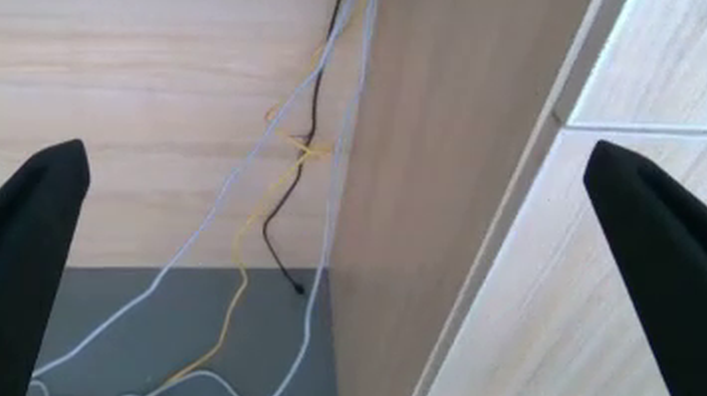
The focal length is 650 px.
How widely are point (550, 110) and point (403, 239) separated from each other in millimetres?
331

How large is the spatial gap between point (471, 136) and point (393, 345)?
31.4 cm

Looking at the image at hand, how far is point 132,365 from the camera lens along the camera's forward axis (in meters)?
1.076

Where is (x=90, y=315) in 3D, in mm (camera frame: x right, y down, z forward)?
(-452, 204, 1122)

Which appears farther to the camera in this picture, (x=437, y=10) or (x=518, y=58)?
(x=437, y=10)

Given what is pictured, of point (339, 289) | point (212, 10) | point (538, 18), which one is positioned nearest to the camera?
point (538, 18)

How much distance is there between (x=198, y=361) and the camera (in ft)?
3.585

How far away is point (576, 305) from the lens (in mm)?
509

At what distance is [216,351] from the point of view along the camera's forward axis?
1.107 metres

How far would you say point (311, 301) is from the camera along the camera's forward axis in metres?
1.183

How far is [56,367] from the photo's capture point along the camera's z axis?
3.487 feet

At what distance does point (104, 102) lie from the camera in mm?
929

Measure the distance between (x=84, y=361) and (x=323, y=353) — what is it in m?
0.394

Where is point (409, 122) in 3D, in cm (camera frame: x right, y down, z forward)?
(5.6, -7.6, 69.9)

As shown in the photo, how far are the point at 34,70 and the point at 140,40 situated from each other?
0.515 ft

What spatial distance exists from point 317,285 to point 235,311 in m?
0.153

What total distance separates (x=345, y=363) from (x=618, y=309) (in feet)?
1.947

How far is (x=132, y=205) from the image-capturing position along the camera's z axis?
108.6 centimetres

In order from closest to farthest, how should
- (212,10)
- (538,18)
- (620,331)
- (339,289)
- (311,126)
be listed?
1. (538,18)
2. (620,331)
3. (212,10)
4. (311,126)
5. (339,289)

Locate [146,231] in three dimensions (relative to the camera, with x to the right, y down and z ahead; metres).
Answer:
(-0.358, 0.061, 1.135)

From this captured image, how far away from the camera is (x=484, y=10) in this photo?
0.501 metres

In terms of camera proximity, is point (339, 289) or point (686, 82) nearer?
point (686, 82)

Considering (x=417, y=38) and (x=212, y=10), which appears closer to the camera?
(x=417, y=38)
